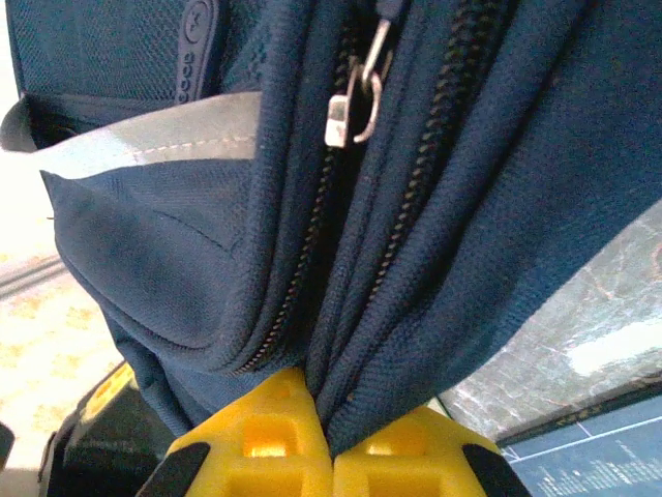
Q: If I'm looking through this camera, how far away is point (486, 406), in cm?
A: Approximately 23 cm.
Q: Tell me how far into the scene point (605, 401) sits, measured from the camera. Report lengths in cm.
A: Approximately 18 cm.
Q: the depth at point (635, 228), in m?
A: Approximately 0.15 m.
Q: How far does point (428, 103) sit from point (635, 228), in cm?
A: Approximately 13 cm.
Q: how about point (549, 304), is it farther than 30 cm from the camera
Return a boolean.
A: False
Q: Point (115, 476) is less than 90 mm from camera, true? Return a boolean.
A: False
